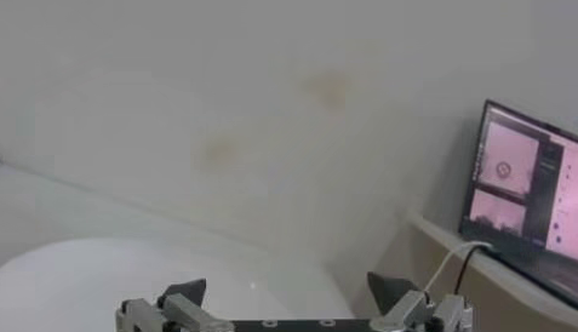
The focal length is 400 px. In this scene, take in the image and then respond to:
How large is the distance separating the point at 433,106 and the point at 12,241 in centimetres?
70.5

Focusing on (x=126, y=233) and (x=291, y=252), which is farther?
(x=291, y=252)

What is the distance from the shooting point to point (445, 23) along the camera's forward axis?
742mm

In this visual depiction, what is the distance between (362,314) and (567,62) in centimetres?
62.8

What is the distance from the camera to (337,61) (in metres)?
0.726

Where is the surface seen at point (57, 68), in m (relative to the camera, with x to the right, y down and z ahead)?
(-0.395, -0.166, 0.670)

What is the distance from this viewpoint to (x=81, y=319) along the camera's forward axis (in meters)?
0.354

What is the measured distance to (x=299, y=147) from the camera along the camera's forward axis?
0.742m

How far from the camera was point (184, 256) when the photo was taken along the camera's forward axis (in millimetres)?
528

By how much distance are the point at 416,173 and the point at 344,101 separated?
0.202 m

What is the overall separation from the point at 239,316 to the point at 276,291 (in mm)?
134

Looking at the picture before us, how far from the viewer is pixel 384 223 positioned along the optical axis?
79.2 cm

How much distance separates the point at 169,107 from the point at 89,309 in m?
0.407

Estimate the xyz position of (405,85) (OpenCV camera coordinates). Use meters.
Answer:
(0.212, -0.146, 0.751)

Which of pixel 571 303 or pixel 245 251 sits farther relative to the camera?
pixel 245 251

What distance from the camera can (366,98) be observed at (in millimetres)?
745

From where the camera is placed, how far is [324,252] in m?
0.783

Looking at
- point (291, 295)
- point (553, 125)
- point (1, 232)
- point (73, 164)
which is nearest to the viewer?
point (1, 232)

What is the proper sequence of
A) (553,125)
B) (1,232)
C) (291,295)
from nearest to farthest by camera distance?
(1,232) < (291,295) < (553,125)

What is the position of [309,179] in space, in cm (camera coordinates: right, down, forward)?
(3.8, 2.7, 75.5)

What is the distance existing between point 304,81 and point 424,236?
375 millimetres

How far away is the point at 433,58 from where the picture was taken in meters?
0.751
